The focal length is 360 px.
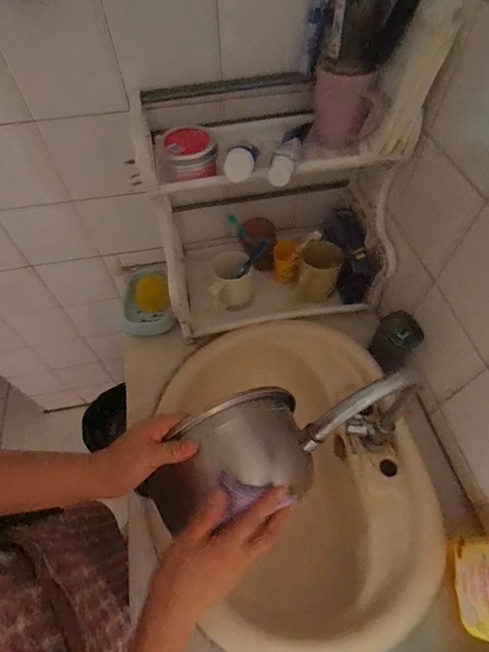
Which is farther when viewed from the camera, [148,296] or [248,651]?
[148,296]

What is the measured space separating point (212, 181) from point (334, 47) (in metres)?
0.234

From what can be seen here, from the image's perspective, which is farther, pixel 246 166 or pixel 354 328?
pixel 354 328

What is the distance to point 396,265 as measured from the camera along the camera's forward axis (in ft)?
2.183

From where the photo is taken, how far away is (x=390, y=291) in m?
0.681

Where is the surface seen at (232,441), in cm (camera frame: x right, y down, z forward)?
(-1.4, 13.5, 42.4)

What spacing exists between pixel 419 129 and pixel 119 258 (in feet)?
2.065

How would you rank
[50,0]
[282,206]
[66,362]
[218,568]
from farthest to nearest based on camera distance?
[66,362]
[282,206]
[50,0]
[218,568]

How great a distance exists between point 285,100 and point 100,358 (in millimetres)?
880

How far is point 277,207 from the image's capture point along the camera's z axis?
76.9 centimetres

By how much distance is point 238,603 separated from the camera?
0.502m

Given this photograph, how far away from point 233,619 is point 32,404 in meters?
1.113

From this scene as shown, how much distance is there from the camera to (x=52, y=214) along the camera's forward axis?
27.53 inches

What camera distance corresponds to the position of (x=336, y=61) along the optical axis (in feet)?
1.610

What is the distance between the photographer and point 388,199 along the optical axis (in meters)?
0.647

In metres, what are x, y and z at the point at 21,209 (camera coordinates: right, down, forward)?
(-0.416, -0.217, 0.677)

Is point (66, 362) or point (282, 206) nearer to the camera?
point (282, 206)

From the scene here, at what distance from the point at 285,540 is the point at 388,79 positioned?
26.09 inches

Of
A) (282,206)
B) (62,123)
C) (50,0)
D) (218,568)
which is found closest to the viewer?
(218,568)

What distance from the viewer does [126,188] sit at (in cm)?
68.1

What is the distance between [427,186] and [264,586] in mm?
662

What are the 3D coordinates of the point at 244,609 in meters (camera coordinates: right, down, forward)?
(0.000, 0.389, 0.497)

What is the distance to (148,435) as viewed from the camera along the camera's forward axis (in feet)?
1.220
